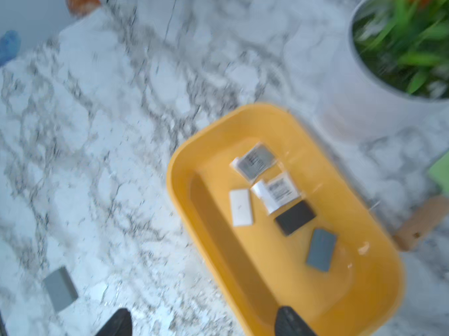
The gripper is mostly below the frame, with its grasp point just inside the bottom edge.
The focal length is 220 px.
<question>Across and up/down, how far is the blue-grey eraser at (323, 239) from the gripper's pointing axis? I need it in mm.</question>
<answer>151 mm right, then 78 mm down.</answer>
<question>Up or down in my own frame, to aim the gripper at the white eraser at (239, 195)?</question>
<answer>Down.</answer>
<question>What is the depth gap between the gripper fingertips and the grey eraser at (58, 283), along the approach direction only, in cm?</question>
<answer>Approx. 14.3 cm.</answer>
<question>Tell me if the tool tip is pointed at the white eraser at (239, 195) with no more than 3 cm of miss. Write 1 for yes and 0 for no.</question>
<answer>0</answer>
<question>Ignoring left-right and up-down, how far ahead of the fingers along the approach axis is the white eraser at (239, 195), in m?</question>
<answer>Approx. 0.200 m.</answer>
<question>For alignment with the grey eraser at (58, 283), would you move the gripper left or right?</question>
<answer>Left.</answer>
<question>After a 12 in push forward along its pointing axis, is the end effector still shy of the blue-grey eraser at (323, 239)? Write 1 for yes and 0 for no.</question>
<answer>0</answer>
